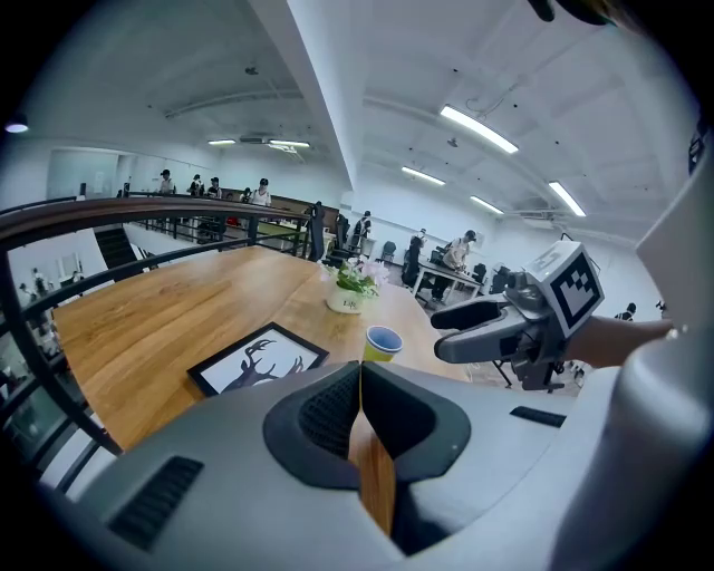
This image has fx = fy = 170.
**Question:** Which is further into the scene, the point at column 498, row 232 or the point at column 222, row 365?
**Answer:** point at column 498, row 232

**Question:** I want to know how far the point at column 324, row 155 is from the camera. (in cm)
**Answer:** 465

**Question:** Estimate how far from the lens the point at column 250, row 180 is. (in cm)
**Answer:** 474

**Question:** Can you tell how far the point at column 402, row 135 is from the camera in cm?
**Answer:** 313

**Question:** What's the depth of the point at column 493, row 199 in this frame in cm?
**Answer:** 432

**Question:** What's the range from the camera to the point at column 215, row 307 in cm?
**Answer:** 34

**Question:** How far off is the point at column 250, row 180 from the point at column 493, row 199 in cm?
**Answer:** 825

